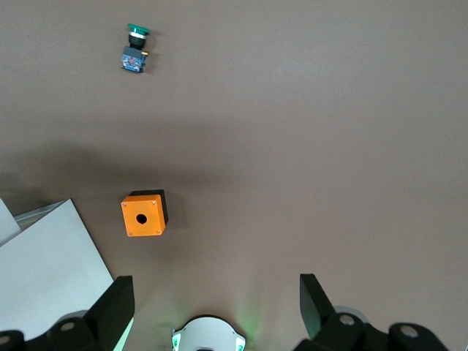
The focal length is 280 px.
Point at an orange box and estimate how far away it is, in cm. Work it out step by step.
Location: (143, 208)
Edges: (123, 215), (167, 211)
Apparent size = √((167 - 123)² + (215 - 211)²) = 44 px
Real size ≈ 8.9 cm
Distance from the camera = focal length · real size / apparent size = 280 · 8.9 / 44 = 56.6 cm
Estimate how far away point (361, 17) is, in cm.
51.1
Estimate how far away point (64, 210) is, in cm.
59.5
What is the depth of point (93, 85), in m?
0.556
